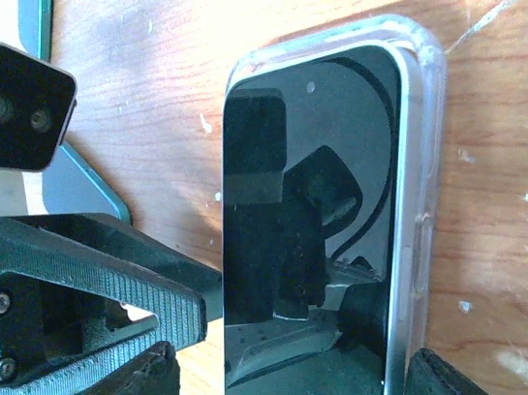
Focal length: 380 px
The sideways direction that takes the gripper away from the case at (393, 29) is left.
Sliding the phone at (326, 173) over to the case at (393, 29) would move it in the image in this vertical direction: up.
